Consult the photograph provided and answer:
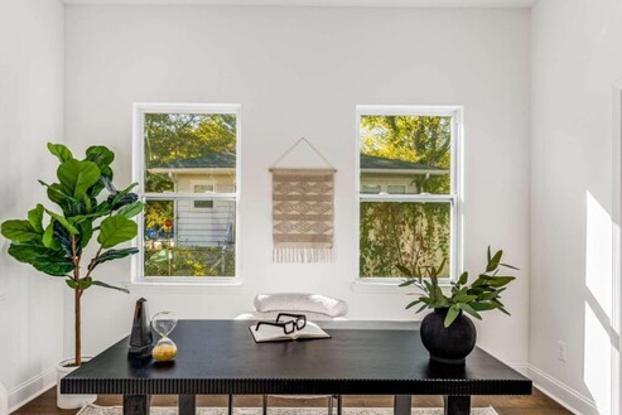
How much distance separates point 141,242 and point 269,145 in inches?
54.5

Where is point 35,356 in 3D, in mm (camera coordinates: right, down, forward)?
(-2057, 1114, 3068)

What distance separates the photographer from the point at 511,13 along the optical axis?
146 inches

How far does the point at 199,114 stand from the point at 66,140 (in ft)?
3.70

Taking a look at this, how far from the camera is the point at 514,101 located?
3.67m

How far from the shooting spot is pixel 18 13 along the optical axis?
303 cm

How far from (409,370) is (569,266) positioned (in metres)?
2.23

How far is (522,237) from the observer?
3.61 m

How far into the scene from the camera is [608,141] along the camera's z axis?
8.96 ft

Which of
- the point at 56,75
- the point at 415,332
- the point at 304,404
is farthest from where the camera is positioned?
the point at 56,75

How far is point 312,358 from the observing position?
155 cm

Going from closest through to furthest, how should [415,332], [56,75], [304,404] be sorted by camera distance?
[415,332] < [304,404] < [56,75]

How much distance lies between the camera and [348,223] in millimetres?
3579

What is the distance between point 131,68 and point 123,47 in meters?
0.19

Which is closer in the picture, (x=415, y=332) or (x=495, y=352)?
(x=415, y=332)

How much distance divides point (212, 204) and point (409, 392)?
8.80 feet

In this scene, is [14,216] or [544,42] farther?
[544,42]

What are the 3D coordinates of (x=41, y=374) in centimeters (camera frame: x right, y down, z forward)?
(-205, 127, 311)

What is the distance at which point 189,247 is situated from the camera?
3.64 meters

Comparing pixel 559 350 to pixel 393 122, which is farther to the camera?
pixel 393 122

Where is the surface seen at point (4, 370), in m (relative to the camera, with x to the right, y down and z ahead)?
(-2.04, 1.08, 2.72)

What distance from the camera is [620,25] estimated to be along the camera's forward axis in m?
2.69

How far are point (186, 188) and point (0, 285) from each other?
150 cm
